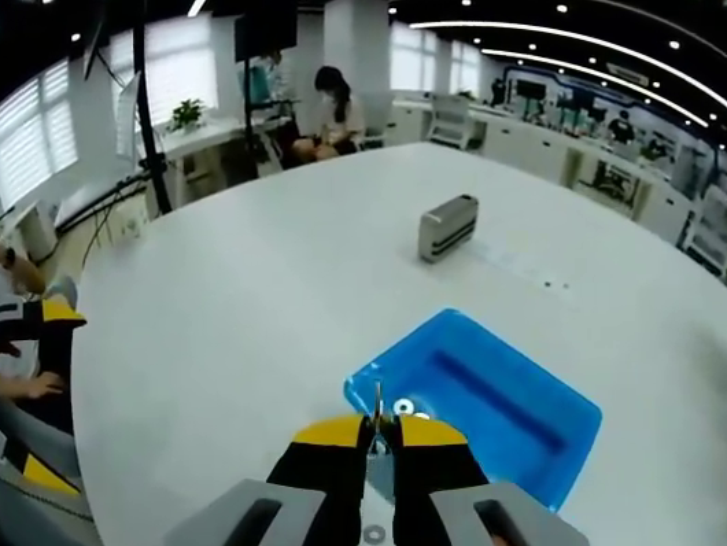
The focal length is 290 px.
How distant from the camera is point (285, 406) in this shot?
0.221 metres

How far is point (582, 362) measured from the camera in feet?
0.774

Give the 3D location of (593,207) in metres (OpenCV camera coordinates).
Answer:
(0.618, -0.179, 0.591)

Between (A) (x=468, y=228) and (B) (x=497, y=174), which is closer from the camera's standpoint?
(A) (x=468, y=228)

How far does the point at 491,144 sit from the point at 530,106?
2.972 metres

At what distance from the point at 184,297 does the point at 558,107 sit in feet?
19.047

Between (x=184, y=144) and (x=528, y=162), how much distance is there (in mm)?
2594

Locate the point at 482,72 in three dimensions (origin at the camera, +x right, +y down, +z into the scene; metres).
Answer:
(2.705, -4.727, 5.182)

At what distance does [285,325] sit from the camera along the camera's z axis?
295 millimetres

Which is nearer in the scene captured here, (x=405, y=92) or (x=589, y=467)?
(x=589, y=467)

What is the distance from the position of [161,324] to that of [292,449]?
12.38 inches

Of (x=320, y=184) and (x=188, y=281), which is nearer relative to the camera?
(x=188, y=281)

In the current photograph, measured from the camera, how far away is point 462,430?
0.647 feet

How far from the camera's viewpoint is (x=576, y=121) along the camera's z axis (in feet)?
11.023

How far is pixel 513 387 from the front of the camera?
0.667 ft

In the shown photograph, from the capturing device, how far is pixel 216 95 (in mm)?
3097

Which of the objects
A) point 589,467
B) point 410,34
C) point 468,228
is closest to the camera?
point 589,467

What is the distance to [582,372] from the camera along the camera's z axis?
0.743ft

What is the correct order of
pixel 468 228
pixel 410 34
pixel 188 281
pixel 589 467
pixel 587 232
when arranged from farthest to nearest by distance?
pixel 410 34 → pixel 587 232 → pixel 468 228 → pixel 188 281 → pixel 589 467

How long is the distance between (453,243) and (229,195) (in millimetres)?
507

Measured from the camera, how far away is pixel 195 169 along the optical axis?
121.71 inches

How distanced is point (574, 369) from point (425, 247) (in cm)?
23.6

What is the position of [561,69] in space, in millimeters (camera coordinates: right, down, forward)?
(3751, -3970, 3559)
